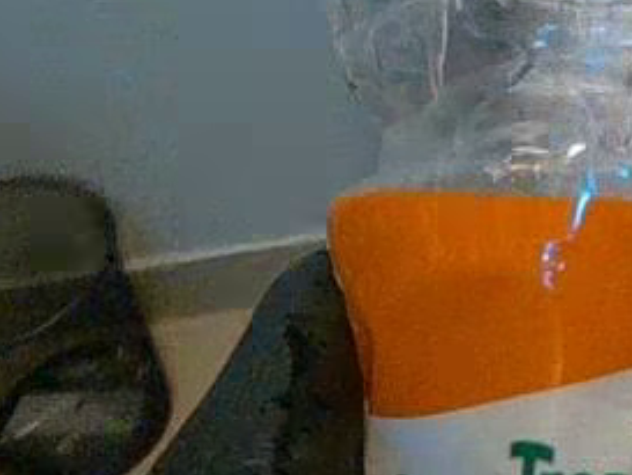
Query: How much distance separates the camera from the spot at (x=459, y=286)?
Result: 6.4 cm
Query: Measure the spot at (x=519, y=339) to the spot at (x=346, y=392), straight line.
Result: 1.6 cm
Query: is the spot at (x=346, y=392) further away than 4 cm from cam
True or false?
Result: true
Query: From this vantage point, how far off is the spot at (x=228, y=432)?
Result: 6.7 cm
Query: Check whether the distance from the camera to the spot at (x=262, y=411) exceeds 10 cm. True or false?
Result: false
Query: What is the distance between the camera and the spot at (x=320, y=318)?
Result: 7.6 cm
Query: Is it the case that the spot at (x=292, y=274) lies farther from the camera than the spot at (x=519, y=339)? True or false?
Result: true
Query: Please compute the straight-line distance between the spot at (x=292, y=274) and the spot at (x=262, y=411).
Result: 1.8 cm
